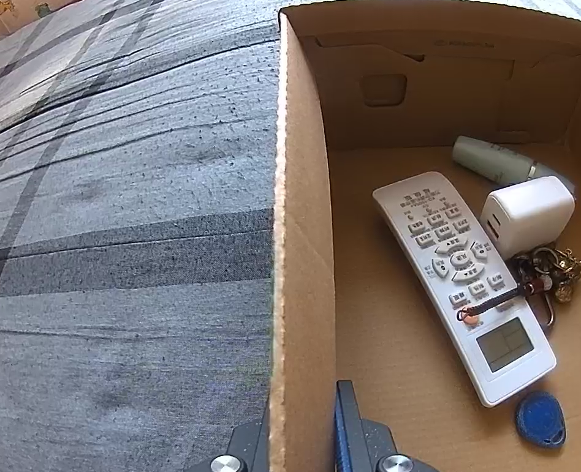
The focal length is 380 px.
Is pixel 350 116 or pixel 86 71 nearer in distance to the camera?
pixel 350 116

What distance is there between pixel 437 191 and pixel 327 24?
0.116 m

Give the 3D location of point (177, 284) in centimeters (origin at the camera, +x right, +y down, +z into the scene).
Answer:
(-7.1, 2.9, 22.8)

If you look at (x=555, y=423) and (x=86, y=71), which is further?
(x=86, y=71)

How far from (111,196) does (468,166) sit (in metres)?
0.277

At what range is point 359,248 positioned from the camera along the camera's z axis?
215mm

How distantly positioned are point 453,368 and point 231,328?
12.1 cm

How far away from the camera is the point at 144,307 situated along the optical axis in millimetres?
223

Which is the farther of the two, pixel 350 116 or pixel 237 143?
pixel 237 143

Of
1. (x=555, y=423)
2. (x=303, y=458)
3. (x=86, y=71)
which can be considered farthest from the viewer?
(x=86, y=71)

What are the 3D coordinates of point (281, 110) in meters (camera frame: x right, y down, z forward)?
(-0.004, -0.044, 0.126)

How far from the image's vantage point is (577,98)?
20.9 cm

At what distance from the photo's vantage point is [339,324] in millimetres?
190

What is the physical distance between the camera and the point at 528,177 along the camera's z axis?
0.204 metres

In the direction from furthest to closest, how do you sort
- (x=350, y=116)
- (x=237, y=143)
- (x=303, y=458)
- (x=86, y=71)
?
1. (x=86, y=71)
2. (x=237, y=143)
3. (x=350, y=116)
4. (x=303, y=458)

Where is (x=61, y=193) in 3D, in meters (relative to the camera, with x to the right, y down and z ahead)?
(-0.220, -0.049, 0.316)

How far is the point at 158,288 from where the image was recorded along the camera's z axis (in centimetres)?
22.9

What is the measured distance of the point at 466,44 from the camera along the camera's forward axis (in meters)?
0.196

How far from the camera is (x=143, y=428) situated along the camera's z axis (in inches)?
6.92

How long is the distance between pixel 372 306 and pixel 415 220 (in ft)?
0.171

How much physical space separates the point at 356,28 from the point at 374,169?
0.097m

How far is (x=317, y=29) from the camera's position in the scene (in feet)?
0.644

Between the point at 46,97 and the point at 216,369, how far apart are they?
527 mm
